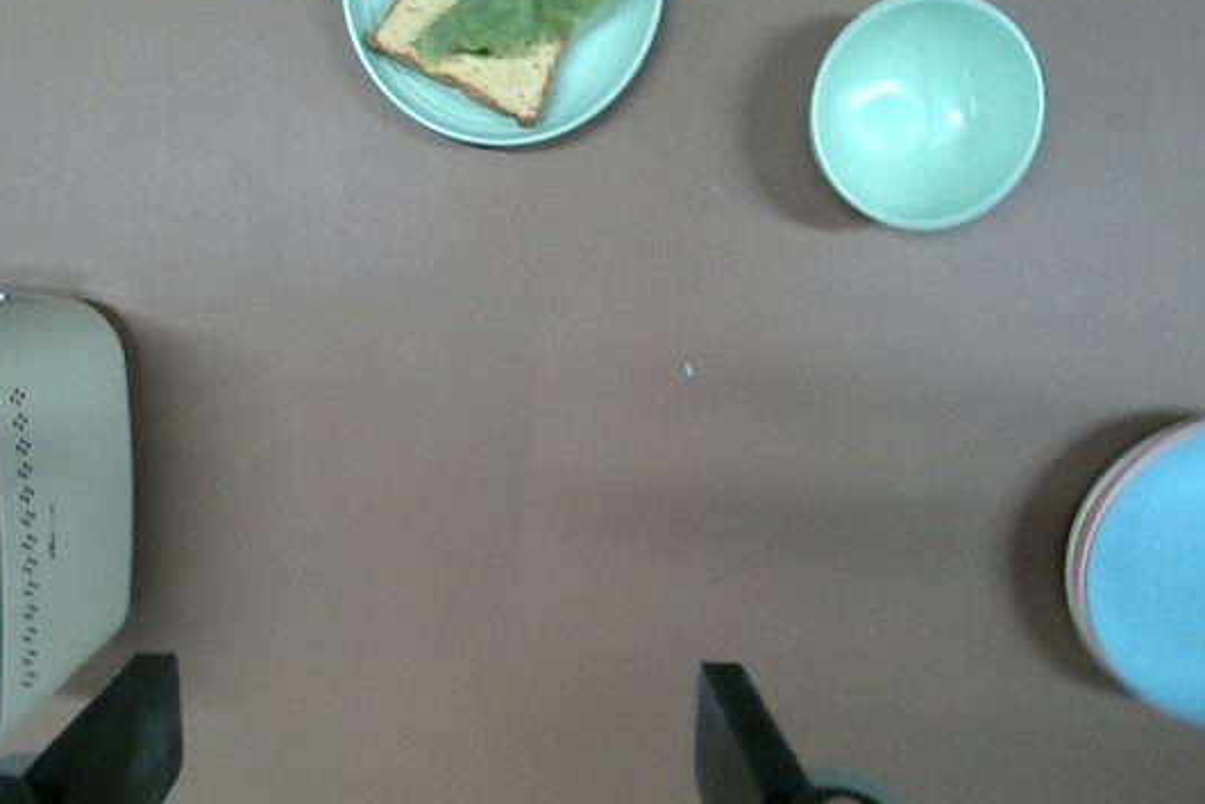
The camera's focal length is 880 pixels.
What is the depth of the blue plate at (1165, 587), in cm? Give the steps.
Physical size: about 16.7 cm
Opposite edges: (1139, 446), (1139, 698)
Apparent size = 698 - 446 = 252 px
Depth = focal length * physical size / apparent size = 880 * 16.7 / 252 = 58.3 cm
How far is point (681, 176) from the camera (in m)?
0.575
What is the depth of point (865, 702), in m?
0.615
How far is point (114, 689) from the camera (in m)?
0.134
